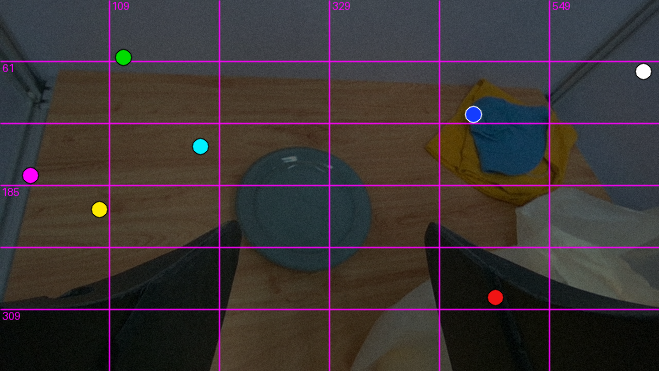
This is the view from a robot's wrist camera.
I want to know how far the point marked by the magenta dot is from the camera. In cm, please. 48.9 cm
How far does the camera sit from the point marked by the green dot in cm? 58.3 cm
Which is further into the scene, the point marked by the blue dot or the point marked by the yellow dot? the point marked by the blue dot
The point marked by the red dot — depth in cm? 8.4 cm
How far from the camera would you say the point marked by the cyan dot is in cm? 57.0 cm
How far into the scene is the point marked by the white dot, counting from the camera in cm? 74.3 cm
